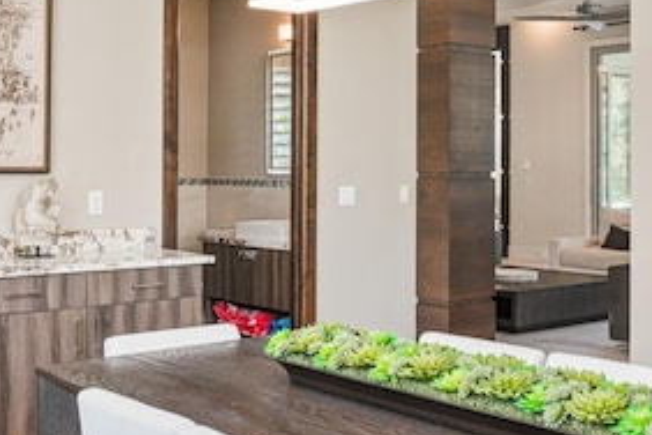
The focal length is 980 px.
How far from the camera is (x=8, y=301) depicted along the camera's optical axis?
3.78 metres

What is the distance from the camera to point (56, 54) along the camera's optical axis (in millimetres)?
4305

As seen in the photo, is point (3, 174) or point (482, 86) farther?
point (482, 86)

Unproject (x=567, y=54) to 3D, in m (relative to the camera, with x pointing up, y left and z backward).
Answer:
(1.82, -2.70, -10.73)

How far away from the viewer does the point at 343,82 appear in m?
5.20

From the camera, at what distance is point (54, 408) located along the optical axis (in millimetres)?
2536

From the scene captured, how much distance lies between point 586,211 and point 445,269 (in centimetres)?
587

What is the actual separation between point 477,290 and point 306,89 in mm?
1433

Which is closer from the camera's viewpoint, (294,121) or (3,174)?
(3,174)

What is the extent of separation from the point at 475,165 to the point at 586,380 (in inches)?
133

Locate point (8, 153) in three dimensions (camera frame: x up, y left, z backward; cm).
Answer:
(27, 131, -418)

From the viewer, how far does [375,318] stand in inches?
212

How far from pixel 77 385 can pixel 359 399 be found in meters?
0.67

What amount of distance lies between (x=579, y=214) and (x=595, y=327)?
3.26m

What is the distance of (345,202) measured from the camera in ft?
17.2

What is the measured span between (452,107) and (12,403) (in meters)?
2.64

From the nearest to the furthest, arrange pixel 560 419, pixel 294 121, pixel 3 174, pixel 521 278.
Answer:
pixel 560 419
pixel 3 174
pixel 294 121
pixel 521 278

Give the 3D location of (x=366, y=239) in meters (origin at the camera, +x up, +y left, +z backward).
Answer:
(-0.12, -0.22, -5.32)

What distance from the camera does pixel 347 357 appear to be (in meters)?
2.32

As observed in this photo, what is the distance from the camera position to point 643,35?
12.2ft

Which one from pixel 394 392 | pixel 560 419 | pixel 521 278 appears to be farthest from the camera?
pixel 521 278

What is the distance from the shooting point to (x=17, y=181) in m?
4.22

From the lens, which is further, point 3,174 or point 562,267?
point 562,267
